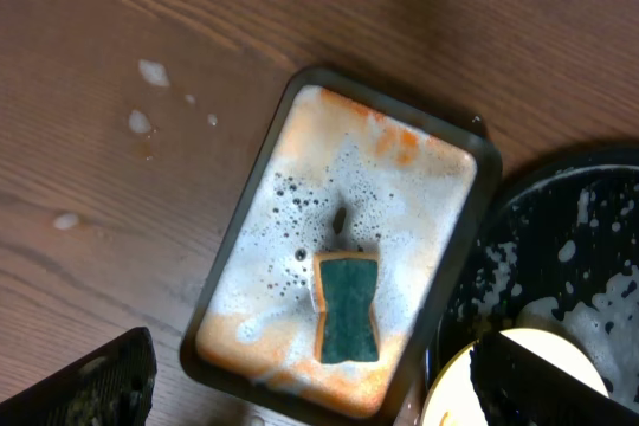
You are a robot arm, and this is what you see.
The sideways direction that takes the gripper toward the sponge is right.
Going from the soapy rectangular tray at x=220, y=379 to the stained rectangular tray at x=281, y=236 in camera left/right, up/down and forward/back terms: 2.1 inches to the right, 4.9 inches up and 0.2 inches forward.
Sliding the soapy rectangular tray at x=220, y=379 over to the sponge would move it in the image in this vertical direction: up.
